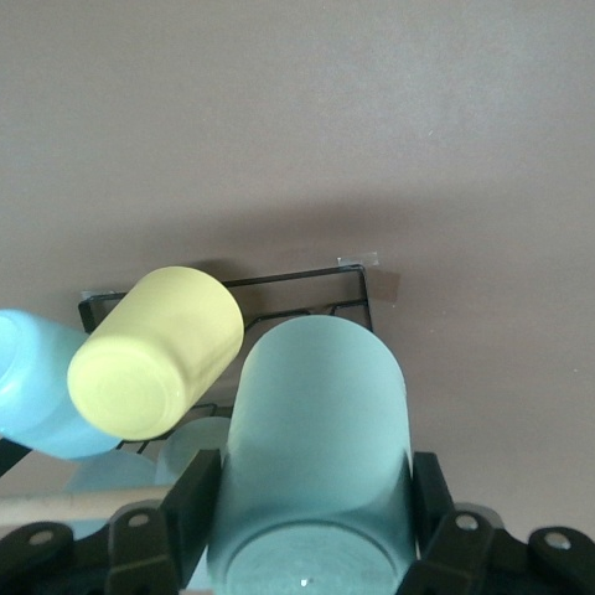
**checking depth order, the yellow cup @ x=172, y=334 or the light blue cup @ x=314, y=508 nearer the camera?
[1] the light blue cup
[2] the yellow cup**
1

